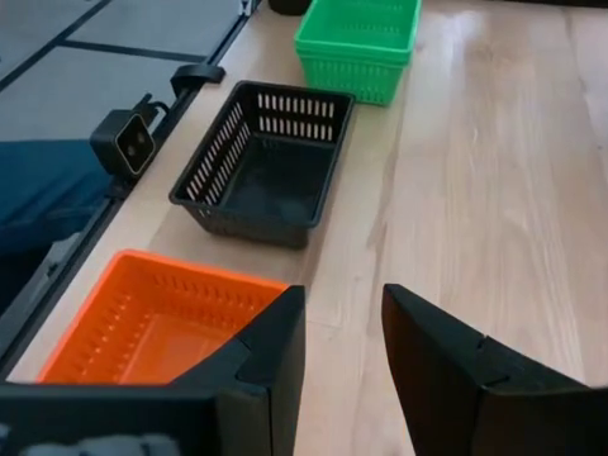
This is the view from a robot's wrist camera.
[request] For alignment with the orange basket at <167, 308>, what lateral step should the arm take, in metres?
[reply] Left by 0.102 m.
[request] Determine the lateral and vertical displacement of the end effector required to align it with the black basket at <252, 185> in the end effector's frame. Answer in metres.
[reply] Left by 0.057 m, down by 0.036 m.
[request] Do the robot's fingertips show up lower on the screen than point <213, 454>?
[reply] No.
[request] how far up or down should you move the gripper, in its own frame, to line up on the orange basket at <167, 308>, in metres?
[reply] Down by 0.091 m.
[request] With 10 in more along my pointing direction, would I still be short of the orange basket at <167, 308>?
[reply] No.
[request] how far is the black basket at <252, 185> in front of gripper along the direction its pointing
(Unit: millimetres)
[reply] 267 mm.
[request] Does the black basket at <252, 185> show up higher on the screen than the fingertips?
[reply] Yes.
